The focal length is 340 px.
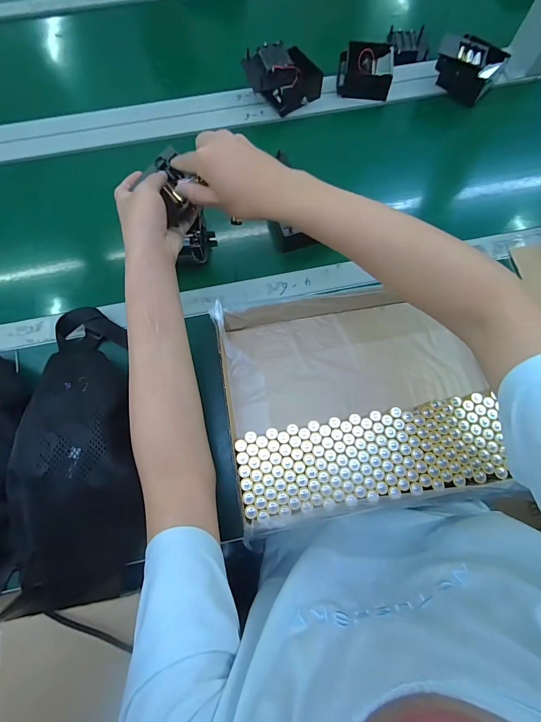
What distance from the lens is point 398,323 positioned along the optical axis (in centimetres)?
47.7

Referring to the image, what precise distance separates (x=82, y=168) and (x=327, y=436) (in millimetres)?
1099

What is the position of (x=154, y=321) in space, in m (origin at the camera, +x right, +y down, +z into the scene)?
(-0.129, -0.044, 0.373)

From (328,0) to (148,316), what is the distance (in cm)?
127.7

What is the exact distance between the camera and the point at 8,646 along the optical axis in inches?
13.78

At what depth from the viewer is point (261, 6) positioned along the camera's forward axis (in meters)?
1.080

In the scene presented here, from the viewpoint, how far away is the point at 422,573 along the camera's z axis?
320 mm

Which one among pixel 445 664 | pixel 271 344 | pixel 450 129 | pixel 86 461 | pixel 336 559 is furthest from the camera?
pixel 450 129

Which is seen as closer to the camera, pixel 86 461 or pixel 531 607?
pixel 531 607

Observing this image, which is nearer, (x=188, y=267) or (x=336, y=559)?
(x=336, y=559)

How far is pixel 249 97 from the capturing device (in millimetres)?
610

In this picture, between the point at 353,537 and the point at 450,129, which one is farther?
the point at 450,129

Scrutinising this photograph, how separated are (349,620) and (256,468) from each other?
160mm

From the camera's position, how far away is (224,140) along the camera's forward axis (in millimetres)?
342

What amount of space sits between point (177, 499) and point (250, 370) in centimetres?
18.6

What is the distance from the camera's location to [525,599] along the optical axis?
8.47 inches

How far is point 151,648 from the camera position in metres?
0.245

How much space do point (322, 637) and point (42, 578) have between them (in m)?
0.292

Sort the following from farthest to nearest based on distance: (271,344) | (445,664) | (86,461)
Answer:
(271,344) → (86,461) → (445,664)

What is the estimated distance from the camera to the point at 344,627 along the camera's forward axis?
28.0cm

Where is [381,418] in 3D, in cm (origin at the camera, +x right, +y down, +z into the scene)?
(13.0, 6.7, 39.2)

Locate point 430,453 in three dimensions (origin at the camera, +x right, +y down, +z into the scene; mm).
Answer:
(182, 106, 382)

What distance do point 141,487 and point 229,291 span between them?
28.7 cm
